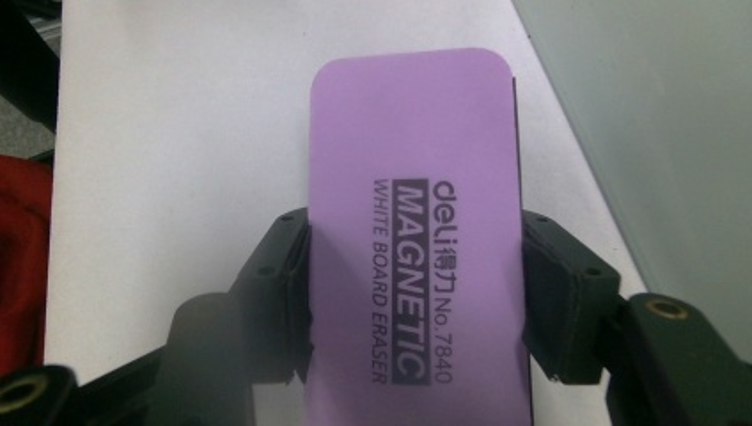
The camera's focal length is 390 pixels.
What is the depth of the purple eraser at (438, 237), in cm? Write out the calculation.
True span ≈ 4.3 cm
Edges: (313, 237), (520, 237)
Span in pixels = 520 − 313 = 207 px
Depth = focal length × true span / span in pixels = 390 × 4.3 / 207 = 8.1 cm
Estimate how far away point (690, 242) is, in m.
0.104
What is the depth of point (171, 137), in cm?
14.9
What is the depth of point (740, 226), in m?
0.093
